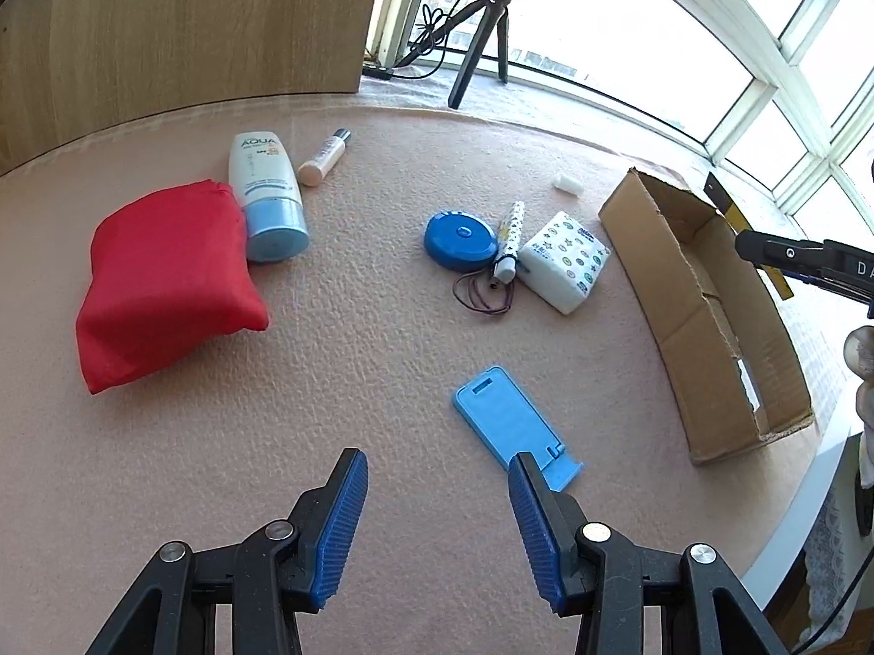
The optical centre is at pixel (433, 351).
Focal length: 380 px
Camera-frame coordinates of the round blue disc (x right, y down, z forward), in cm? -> [1.3, -7.9, 24.2]
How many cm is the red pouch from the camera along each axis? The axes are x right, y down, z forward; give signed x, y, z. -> [-12.0, -3.4, 13.7]
